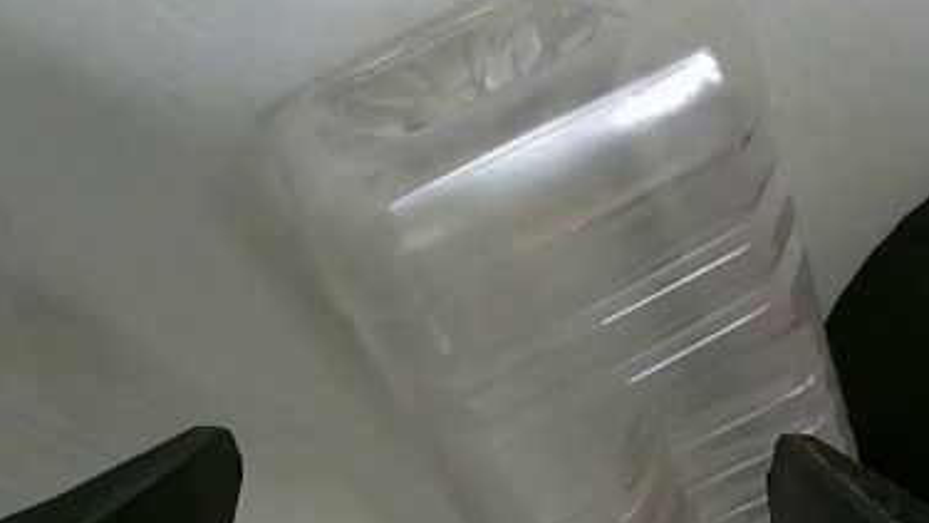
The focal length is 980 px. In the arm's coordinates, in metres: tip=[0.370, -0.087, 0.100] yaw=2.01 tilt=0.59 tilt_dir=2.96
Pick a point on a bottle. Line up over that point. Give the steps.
Bottle: at (538, 204)
Where the gripper would land: (469, 410)
Error right in the picture ≈ 0.012 m
Error up in the picture ≈ 0.033 m
Picture right, in the arm's axes = (cos(yaw), sin(yaw)) = (cos(2.01), sin(2.01)) = (-0.425, 0.905)
Picture up, in the arm's axes = (-sin(yaw), cos(yaw)) = (-0.905, -0.425)
Move = error right × picture right + error up × picture up = 0.012 × (-0.425, 0.905) + 0.033 × (-0.905, -0.425) = (-0.035, -0.003) m
New position = tip + move = (0.370, -0.087) + (-0.035, -0.003) = (0.335, -0.090) m
Distance to move = √((-0.035)² + (-0.003)²) = 0.035 m
Lined up to begin with (within 0.02 m)? 0.035 ≥ 0.02, so no
